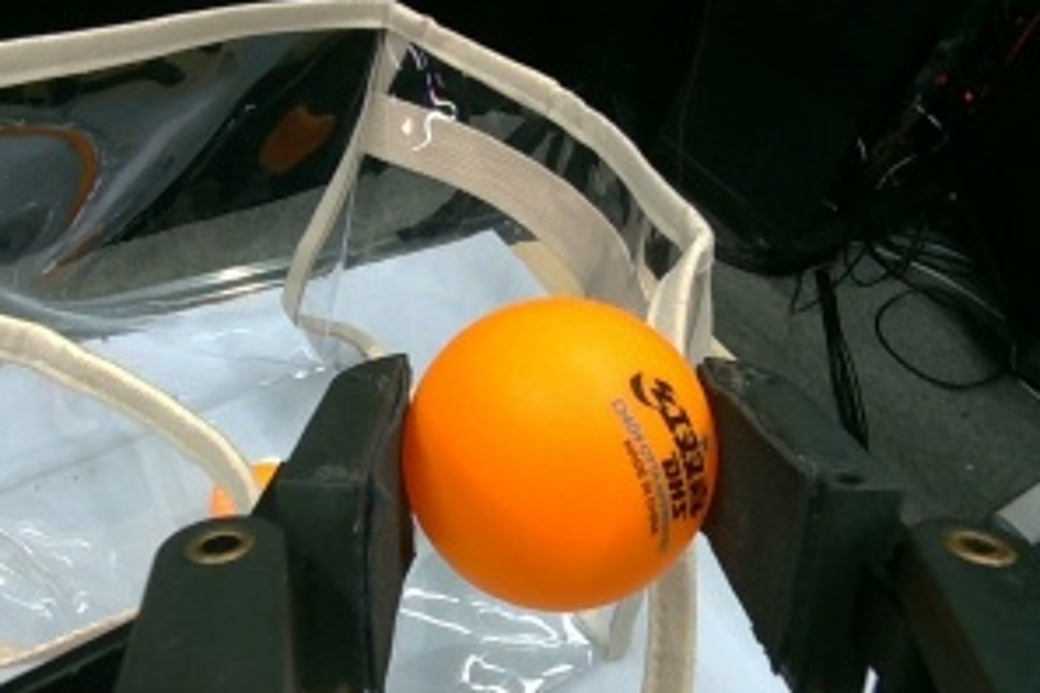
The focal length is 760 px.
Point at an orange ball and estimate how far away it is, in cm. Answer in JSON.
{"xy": [558, 453], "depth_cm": 8.2}
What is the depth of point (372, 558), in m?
0.076
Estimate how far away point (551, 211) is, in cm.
29.6
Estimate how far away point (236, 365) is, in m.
0.392
